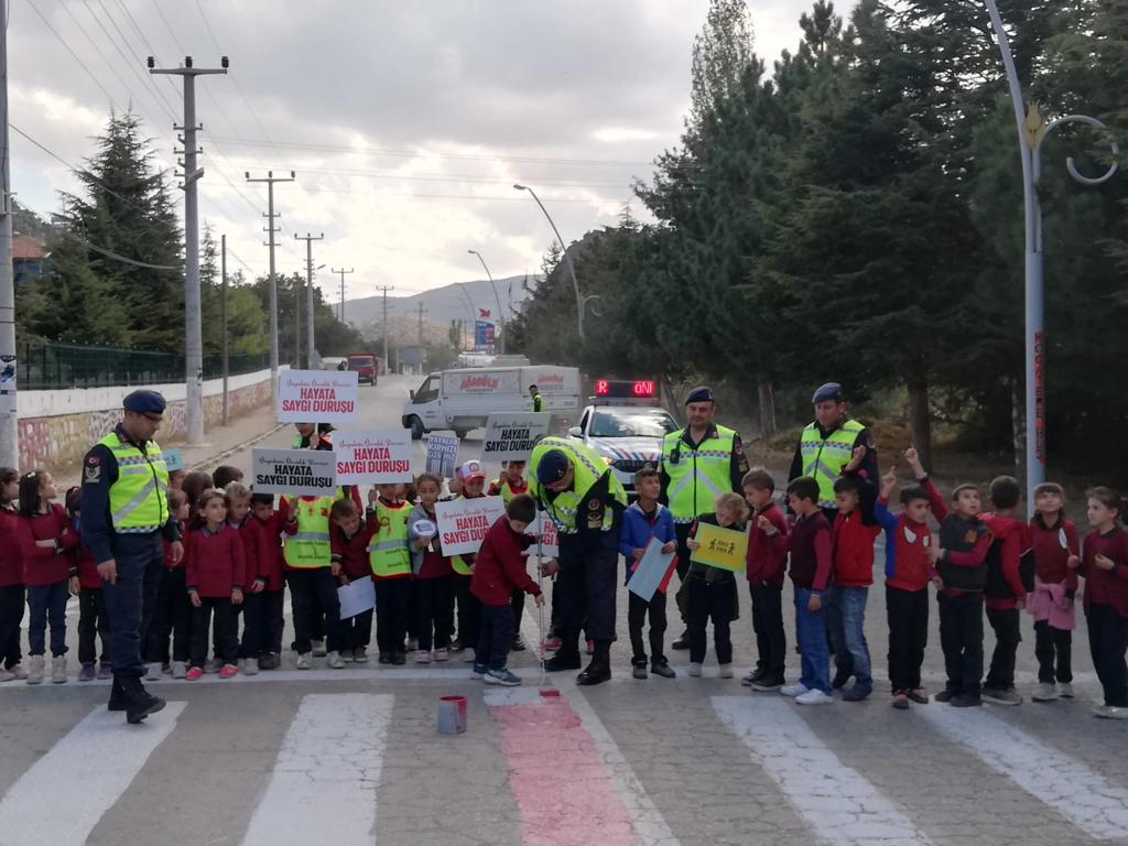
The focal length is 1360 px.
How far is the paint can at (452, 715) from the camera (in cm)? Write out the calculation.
Edge pixels: (452, 695), (452, 735)
Actual size ≈ 22.3 cm
Apparent size = 735 - 695 = 40 px
Distance from the camera = focal length · actual size / apparent size = 1360 · 22.3 / 40 = 758.2 cm
